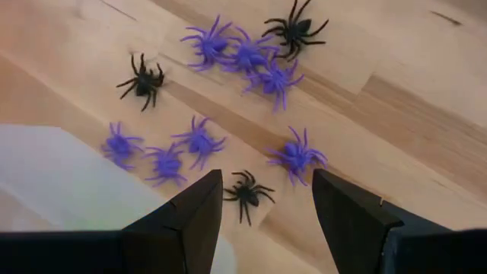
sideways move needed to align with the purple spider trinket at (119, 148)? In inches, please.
It comes to 4 inches to the left.

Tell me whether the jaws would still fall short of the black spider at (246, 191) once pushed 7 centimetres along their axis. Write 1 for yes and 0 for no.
0

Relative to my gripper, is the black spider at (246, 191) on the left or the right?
Confirmed: left.

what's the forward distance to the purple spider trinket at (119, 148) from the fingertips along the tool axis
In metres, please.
Around 0.06 metres to go.

